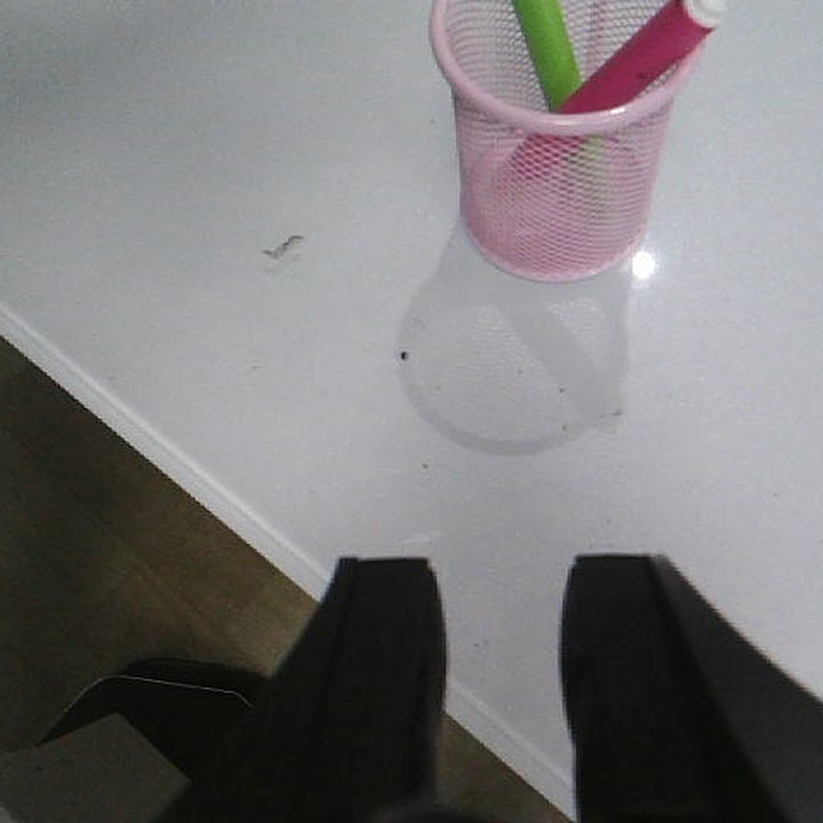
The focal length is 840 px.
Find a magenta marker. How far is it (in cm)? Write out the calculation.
Position in the image: (628, 72)
Edge pixels: (628, 42), (659, 74)
Apparent span = sqrt((659 - 628)**2 + (74 - 42)**2) = 45 px
True span ~ 1.4 cm
Distance from the camera = focal length * true span / apparent span = 840 * 1.4 / 45 = 26.1 cm
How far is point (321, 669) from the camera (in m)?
0.09
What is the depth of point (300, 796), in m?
0.07
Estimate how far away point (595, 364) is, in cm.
34.0
